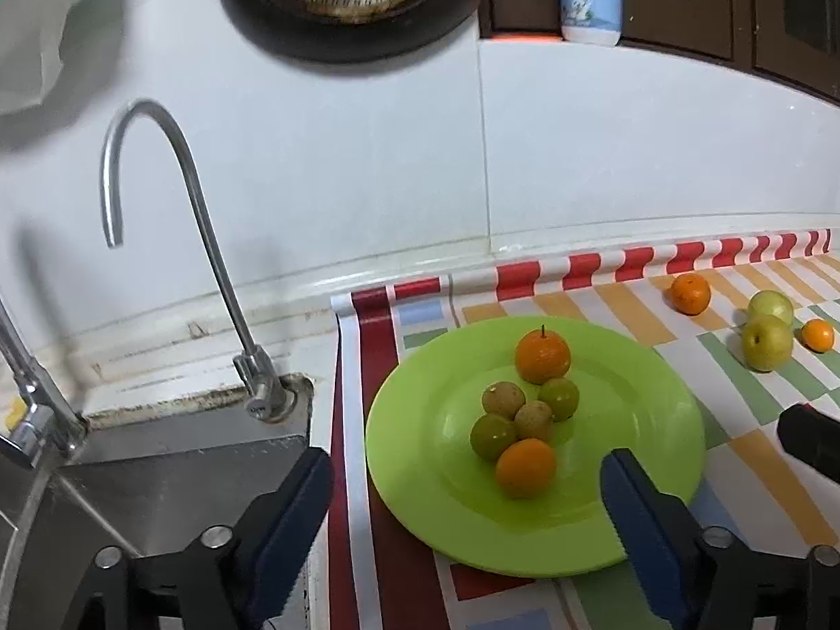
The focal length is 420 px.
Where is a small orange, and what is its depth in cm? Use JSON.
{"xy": [523, 471], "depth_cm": 21.8}
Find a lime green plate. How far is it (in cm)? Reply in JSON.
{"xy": [428, 475], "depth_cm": 23.9}
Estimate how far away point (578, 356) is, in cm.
31.9
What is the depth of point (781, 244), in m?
0.449
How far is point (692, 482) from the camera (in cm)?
20.7
